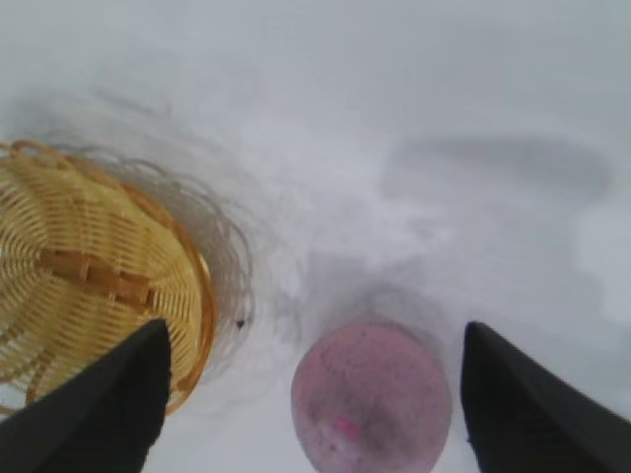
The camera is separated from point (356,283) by 0.230m.
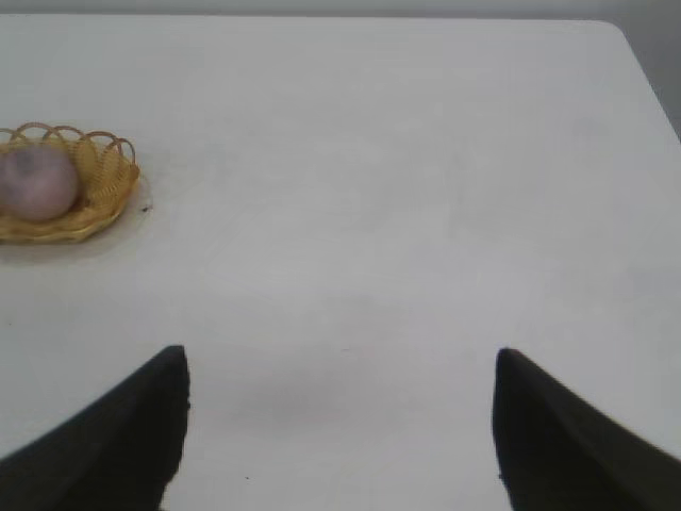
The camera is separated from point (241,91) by 0.561m.
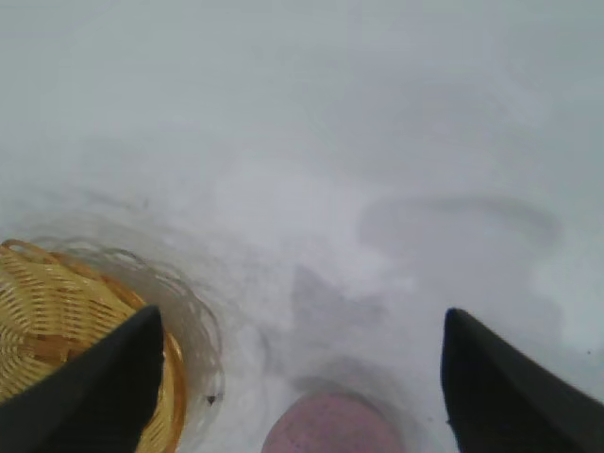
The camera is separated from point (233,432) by 0.250m.
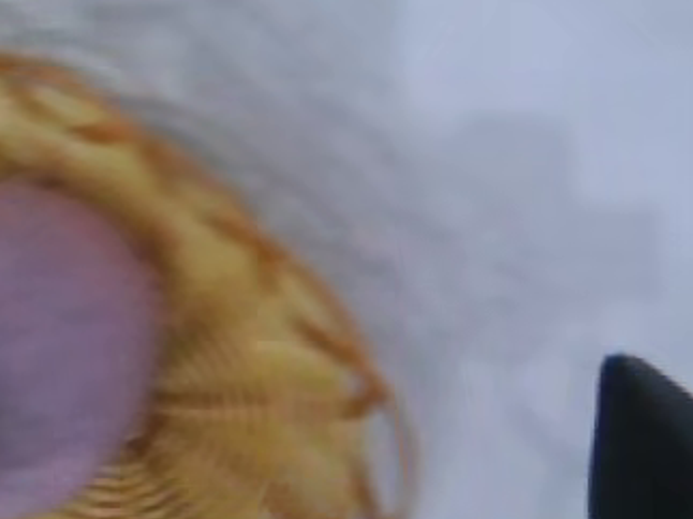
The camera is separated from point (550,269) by 0.249m.
